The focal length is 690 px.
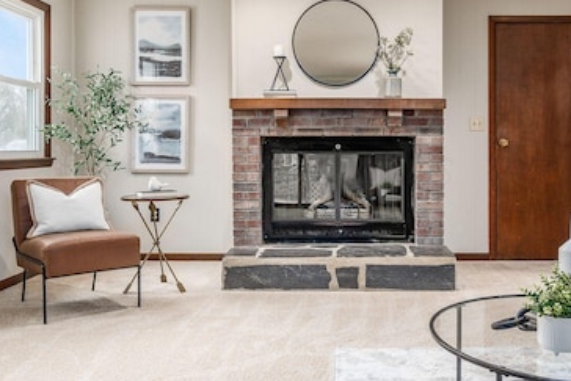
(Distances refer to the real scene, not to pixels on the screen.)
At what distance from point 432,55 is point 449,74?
2.08ft

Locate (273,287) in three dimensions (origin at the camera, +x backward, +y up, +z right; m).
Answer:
(-4.63, -0.65, -0.07)

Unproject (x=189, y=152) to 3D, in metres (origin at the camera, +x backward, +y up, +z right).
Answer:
(-5.84, 0.32, -0.80)

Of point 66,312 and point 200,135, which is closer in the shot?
point 66,312

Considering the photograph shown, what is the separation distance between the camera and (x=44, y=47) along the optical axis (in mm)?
5395

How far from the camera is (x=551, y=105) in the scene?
5.57 metres

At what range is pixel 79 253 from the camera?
398 centimetres

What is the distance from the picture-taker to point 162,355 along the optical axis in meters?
3.25

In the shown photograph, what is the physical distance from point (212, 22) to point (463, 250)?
285cm

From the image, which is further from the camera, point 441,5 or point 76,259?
point 441,5

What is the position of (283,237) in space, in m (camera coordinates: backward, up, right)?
(-5.35, -0.36, -0.01)

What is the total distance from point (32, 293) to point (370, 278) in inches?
87.1

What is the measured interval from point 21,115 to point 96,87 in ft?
1.89

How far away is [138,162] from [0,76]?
4.44 ft

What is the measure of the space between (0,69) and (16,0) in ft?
1.67

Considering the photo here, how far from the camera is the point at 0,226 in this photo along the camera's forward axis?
478 centimetres

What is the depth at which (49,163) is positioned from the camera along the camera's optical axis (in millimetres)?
5475

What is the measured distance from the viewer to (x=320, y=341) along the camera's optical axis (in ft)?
11.2

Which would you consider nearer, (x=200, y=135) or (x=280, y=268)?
(x=280, y=268)

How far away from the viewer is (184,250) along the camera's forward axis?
5.92m

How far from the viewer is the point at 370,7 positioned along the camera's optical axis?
201 inches
